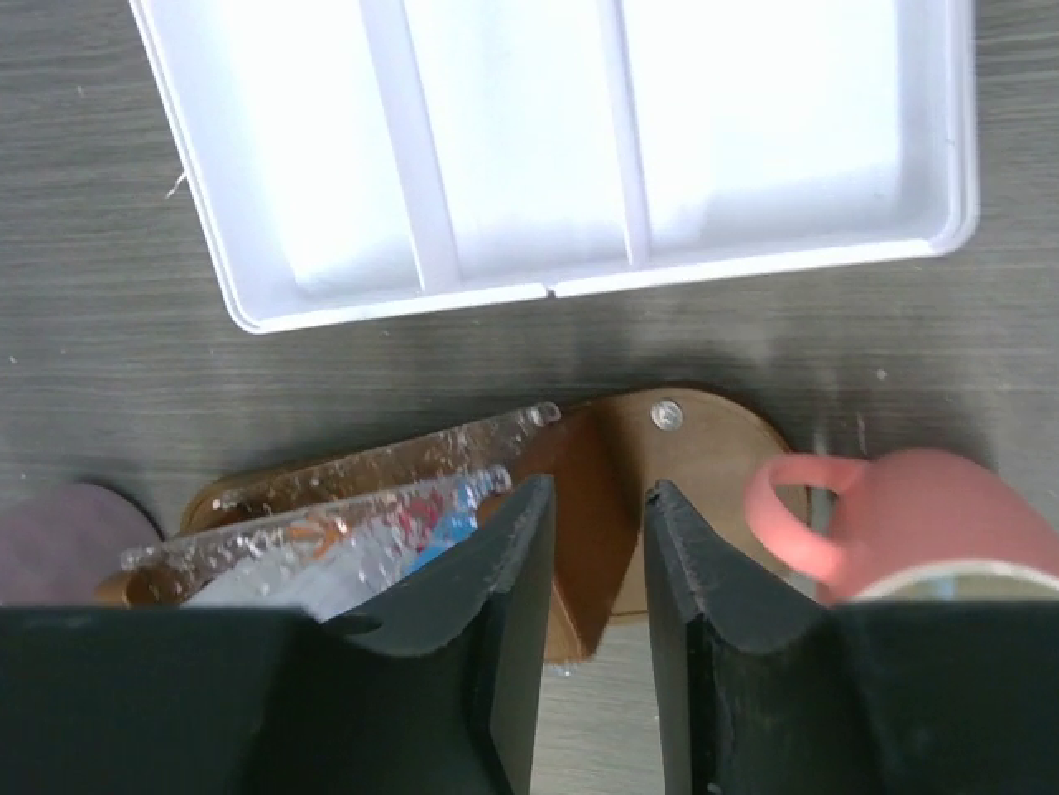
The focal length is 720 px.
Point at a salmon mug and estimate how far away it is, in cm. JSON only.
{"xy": [935, 537], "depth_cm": 19.7}
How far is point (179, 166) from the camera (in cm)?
31.2
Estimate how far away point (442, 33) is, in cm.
26.3
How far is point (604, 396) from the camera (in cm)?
27.6
